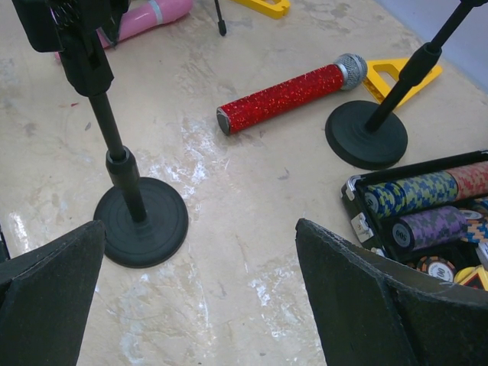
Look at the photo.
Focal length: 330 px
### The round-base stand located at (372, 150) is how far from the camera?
17.1 in.

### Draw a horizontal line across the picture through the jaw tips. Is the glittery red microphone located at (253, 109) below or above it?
Above.

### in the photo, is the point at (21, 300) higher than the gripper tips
No.

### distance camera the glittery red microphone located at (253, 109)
17.1 in.

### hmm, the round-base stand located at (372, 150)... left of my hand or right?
Right.

